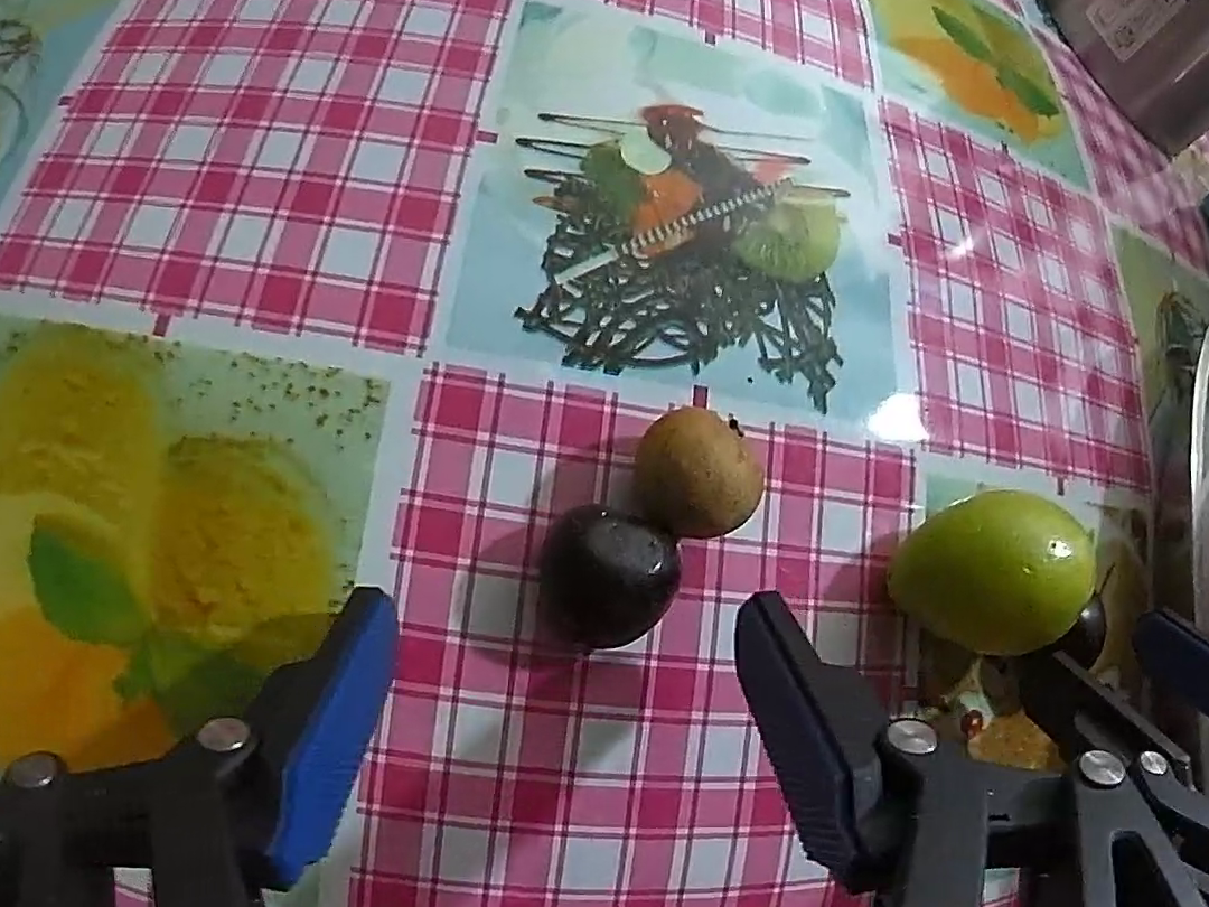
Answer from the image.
How wide is the small brown fruit at [701, 480] from the gripper's point of view?
1: 5.2 cm
2: 2.6 cm
2: 2.6 cm
Depth reading at the green fruit at [999, 571]?
1: 73.4 cm
2: 40.2 cm
3: 12.1 cm
4: 22.0 cm
3: 12.1 cm
How far does the small brown fruit at [701, 480] lie from the point of view of this shot?
1: 86.6 cm
2: 45.2 cm
3: 23.6 cm
4: 12.3 cm
4: 12.3 cm
